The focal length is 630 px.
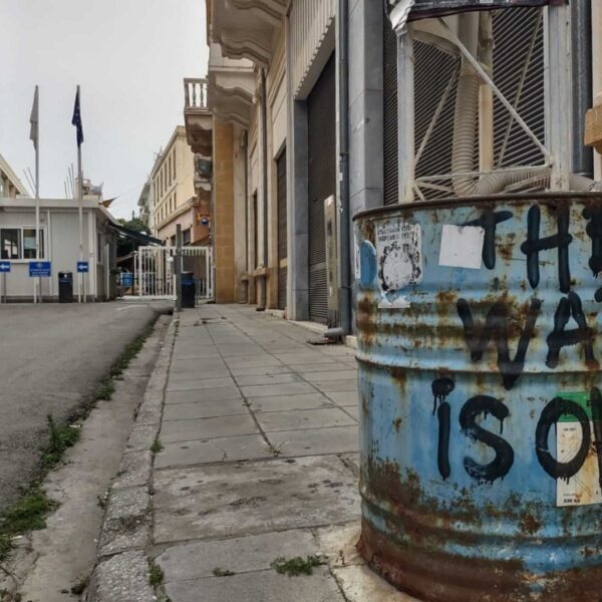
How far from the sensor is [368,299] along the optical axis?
2182mm

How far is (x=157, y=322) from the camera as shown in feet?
52.5

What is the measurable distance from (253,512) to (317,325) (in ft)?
30.1

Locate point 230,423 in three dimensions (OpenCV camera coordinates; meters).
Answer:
(-0.52, 0.90, 4.65)

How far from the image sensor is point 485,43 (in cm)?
305

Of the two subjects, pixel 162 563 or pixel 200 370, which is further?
pixel 200 370

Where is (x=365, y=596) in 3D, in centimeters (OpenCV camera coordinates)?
(21, 98, 210)

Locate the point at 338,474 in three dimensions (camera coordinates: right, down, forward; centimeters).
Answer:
(20, 94, 344)

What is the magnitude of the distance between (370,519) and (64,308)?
20.5 metres

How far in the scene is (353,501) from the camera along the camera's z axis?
3006 millimetres

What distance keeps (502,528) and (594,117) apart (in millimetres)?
2741

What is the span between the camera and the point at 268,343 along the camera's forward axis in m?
9.78

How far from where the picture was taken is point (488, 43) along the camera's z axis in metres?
3.03

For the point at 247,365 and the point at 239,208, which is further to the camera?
the point at 239,208

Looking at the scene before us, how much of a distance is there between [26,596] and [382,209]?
201 centimetres

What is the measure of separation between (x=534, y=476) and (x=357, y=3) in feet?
26.9

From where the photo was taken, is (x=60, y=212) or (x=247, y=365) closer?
(x=247, y=365)

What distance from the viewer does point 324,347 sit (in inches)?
356

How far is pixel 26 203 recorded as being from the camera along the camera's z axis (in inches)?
1066

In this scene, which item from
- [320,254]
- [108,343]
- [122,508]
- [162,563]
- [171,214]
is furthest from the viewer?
[171,214]

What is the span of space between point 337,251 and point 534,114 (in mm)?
4638

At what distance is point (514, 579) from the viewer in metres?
1.88

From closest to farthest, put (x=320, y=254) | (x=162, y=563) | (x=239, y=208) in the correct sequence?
(x=162, y=563) < (x=320, y=254) < (x=239, y=208)
